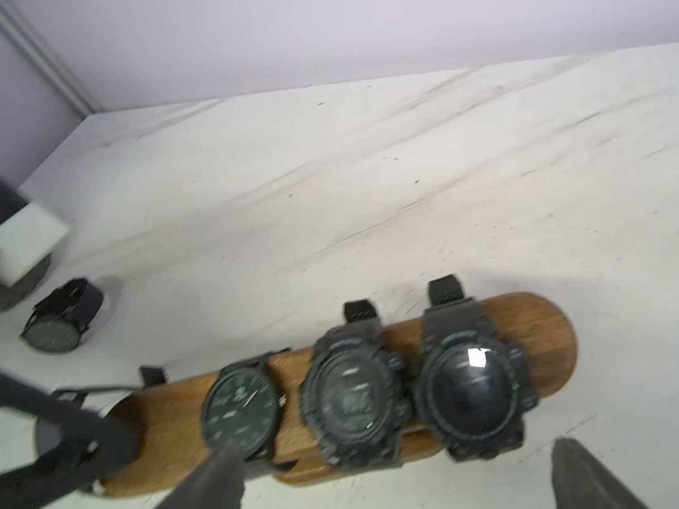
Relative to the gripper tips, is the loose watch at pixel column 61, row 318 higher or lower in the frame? higher
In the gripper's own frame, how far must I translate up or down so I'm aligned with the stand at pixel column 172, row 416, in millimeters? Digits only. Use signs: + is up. -79
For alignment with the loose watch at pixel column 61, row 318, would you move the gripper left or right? left
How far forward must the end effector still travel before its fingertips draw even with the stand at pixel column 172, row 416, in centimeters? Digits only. 8.0
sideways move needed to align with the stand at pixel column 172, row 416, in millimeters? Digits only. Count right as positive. -118
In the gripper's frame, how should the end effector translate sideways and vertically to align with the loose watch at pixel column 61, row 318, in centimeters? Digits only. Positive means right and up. -30.4, -12.5
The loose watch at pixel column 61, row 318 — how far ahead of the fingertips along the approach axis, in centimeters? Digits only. 21.8
